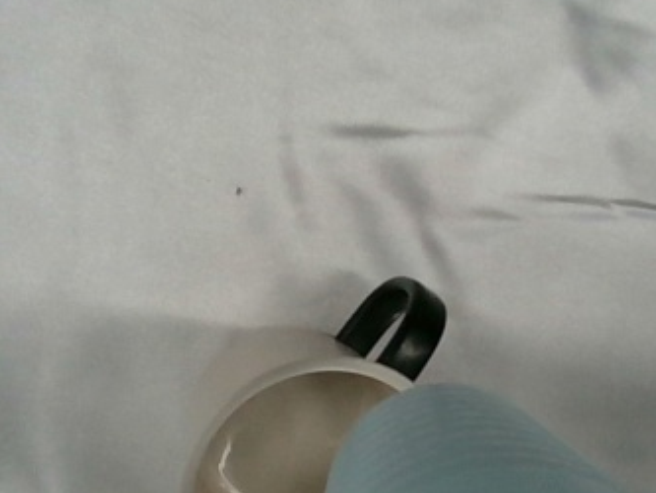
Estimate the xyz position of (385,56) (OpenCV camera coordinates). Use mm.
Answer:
(24, -79, 329)

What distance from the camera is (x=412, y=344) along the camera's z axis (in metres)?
0.264

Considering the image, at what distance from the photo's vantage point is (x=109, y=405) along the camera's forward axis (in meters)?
0.315

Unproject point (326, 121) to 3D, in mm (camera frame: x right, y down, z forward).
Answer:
(0, -52, 326)

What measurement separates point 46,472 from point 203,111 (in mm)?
161

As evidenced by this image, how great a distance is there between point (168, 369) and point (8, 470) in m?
0.075

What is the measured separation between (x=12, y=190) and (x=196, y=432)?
121 mm

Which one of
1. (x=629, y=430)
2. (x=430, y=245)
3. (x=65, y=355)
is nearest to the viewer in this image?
(x=65, y=355)

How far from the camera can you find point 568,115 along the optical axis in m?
0.348

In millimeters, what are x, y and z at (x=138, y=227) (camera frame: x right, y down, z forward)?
(-76, -7, 313)

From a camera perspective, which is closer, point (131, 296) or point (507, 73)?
point (131, 296)

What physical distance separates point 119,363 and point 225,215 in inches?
2.95

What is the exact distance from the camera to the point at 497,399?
0.599 ft

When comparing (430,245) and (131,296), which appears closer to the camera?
(131,296)

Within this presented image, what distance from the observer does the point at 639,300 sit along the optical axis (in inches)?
14.26

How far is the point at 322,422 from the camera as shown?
1.035ft

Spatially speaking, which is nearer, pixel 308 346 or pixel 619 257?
pixel 308 346

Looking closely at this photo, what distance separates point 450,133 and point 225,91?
9.8 cm

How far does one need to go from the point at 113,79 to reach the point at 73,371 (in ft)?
0.384

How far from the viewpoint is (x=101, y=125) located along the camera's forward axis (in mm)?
308

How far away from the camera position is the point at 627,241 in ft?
1.176

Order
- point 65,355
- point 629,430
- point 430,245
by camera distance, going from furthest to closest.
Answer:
1. point 629,430
2. point 430,245
3. point 65,355

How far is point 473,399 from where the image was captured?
0.176 m
